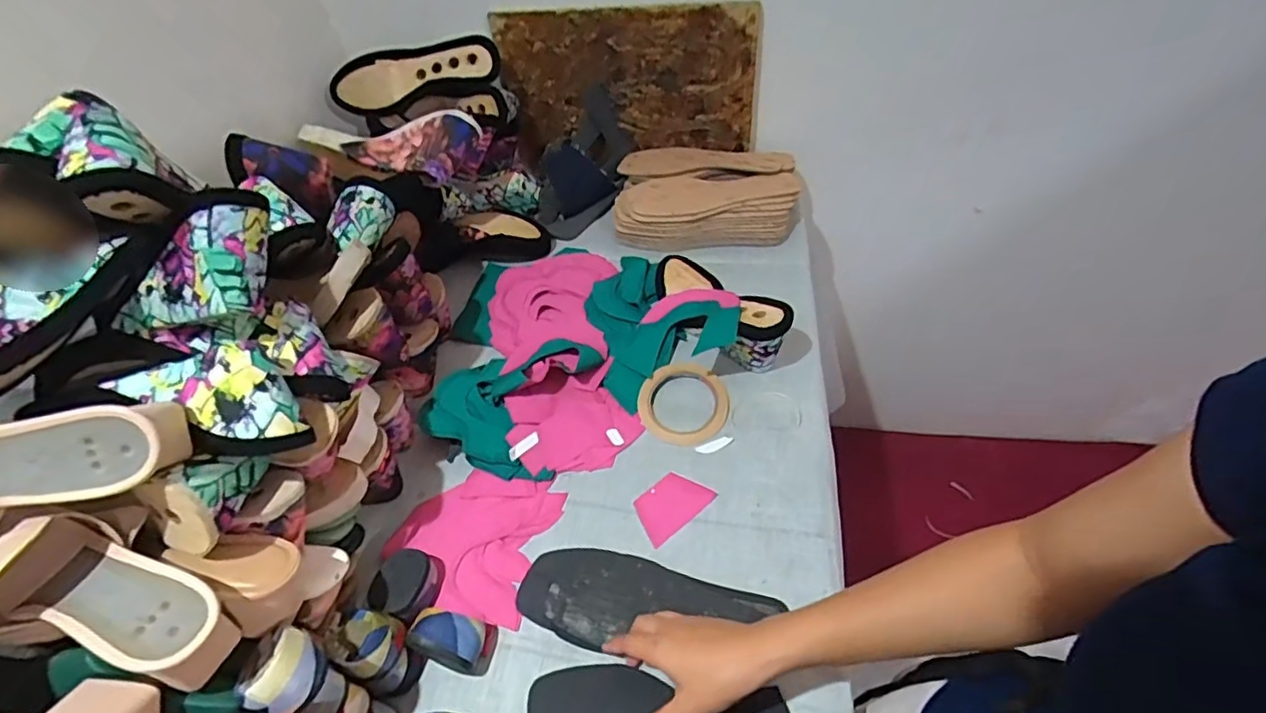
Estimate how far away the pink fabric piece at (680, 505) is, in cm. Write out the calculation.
Edge pixels: (652, 545), (715, 491)
True size ~ 8.5 cm
Size in pixels = sqrt((715 - 652)**2 + (545 - 491)**2) = 83 px
Focal length ~ 600 px
Depth = focal length * true size / size in pixels = 600 * 8.5 / 83 = 61.4 cm
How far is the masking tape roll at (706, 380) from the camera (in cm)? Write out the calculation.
Edge pixels: (637, 404), (730, 404)
True size ~ 10.6 cm
Size in pixels = 730 - 637 = 93 px
Depth = focal length * true size / size in pixels = 600 * 10.6 / 93 = 68.4 cm
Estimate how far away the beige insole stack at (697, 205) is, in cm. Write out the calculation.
Edge pixels: (615, 199), (800, 198)
True size ~ 27.5 cm
Size in pixels = sqrt((800 - 615)**2 + (199 - 198)**2) = 185 px
Depth = focal length * true size / size in pixels = 600 * 27.5 / 185 = 89.2 cm
